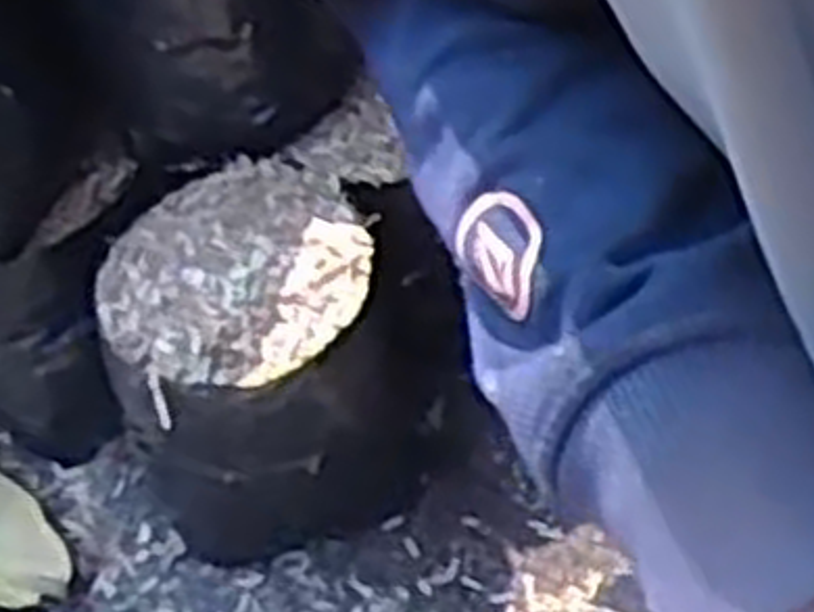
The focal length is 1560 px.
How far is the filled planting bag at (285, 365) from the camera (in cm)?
53.7
